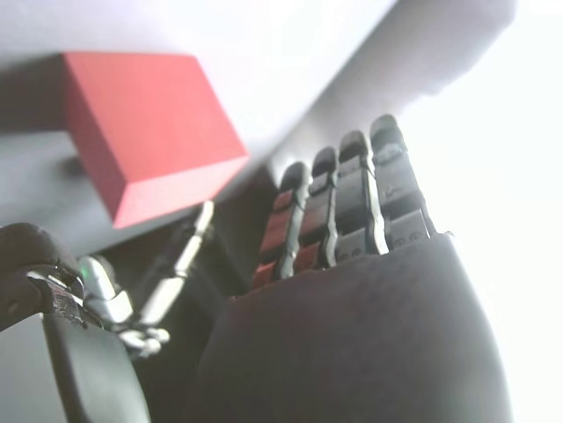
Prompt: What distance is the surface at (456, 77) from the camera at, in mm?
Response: About 384 millimeters.

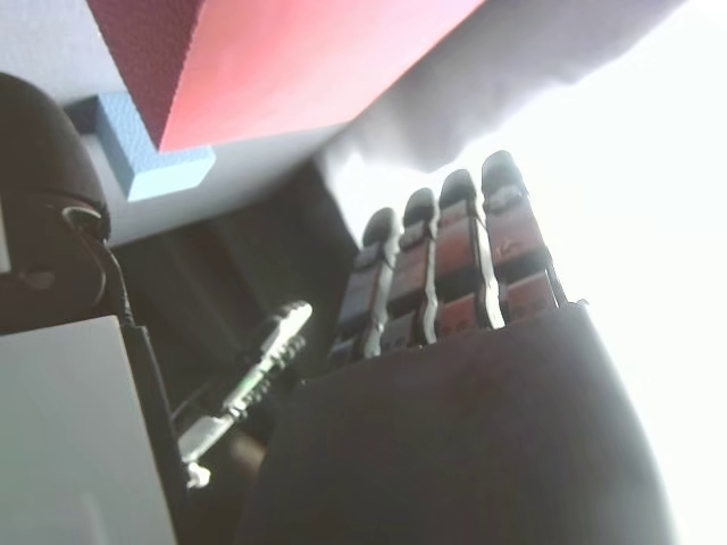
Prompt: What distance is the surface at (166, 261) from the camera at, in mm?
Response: About 706 millimeters.

